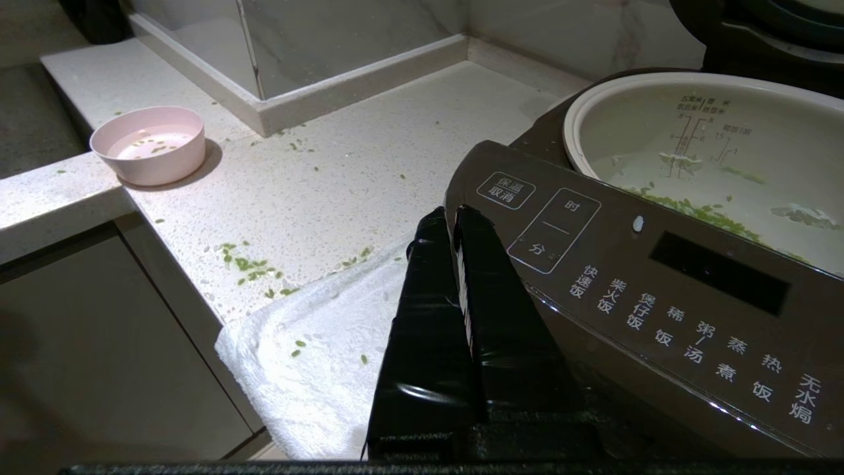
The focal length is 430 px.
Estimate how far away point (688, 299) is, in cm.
14.7
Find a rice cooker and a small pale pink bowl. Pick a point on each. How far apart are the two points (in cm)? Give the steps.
Rice cooker: pixel (655, 249), depth ≈ 16.1 cm
Small pale pink bowl: pixel (148, 142), depth ≈ 53.1 cm
Difference across the image ≈ 45.1 cm
Depth difference = 53.1 - 16.1 = 37.0 cm
Straight-line distance = √(difference across the image² + depth difference²) = √(45.1² + 37.0²) = 58.3 cm
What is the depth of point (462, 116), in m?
0.636
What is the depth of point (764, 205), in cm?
35.8
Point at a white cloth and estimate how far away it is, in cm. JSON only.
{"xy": [308, 391], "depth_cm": 31.8}
